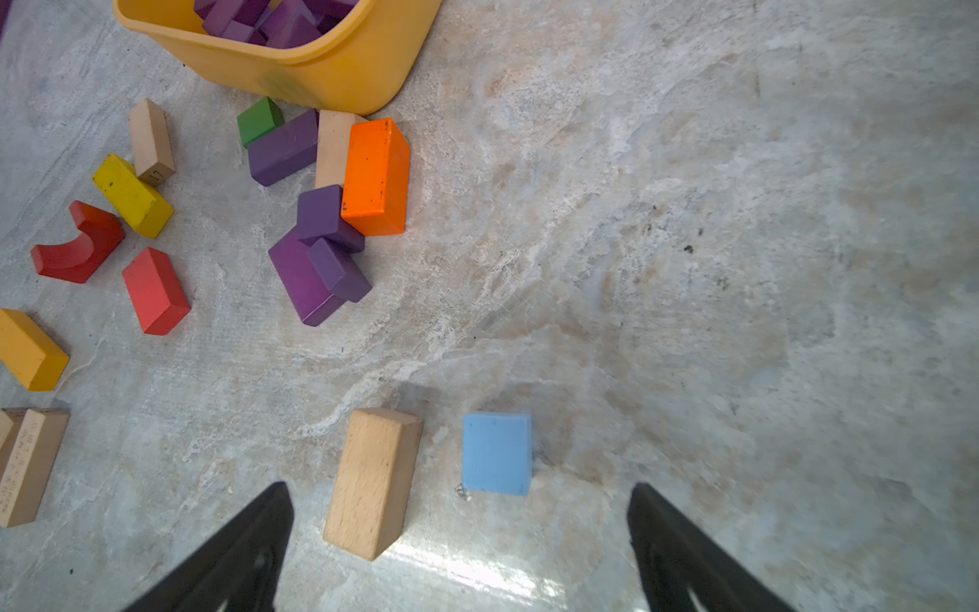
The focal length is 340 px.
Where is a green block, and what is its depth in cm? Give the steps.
Position in the image: (260, 121)
Edge pixels: (239, 132), (278, 107)
Size in the image = √((278 - 239)² + (132 - 107)²) = 46 px
Actual size ≈ 4.0 cm
Distance from the camera = focal length × actual size / size in the image = 340 × 4.0 / 46 = 29.6 cm
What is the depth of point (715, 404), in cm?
18.1
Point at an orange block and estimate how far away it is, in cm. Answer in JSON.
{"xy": [376, 178], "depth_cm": 22.4}
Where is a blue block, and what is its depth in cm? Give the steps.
Position in the image: (496, 455)
Edge pixels: (463, 453), (532, 454)
Size in the image = √((532 - 463)² + (454 - 453)²) = 69 px
Actual size ≈ 3.6 cm
Distance from the camera = focal length × actual size / size in the image = 340 × 3.6 / 69 = 17.7 cm
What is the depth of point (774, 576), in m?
0.162
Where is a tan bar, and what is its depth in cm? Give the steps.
Position in the image: (374, 482)
Edge pixels: (337, 475), (409, 492)
Size in the image = √((409 - 337)² + (492 - 475)²) = 74 px
Actual size ≈ 4.2 cm
Distance from the camera = focal length × actual size / size in the image = 340 × 4.2 / 74 = 19.3 cm
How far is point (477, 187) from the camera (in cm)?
24.0
